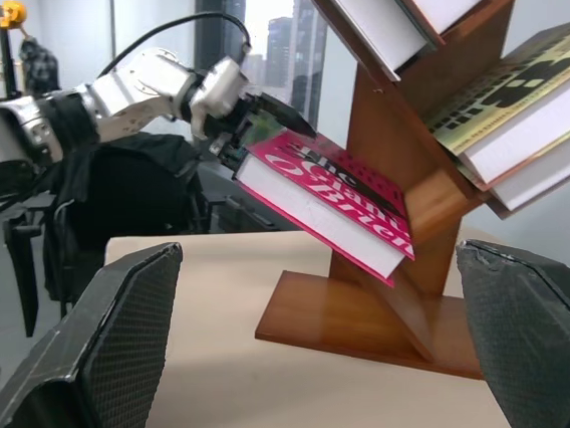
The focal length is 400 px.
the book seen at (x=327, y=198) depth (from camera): 33.3 cm
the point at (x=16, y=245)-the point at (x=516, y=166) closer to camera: the point at (x=516, y=166)
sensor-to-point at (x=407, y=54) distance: 27.6 cm
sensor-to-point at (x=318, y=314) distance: 47.1 cm
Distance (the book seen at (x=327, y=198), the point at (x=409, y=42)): 13.1 cm
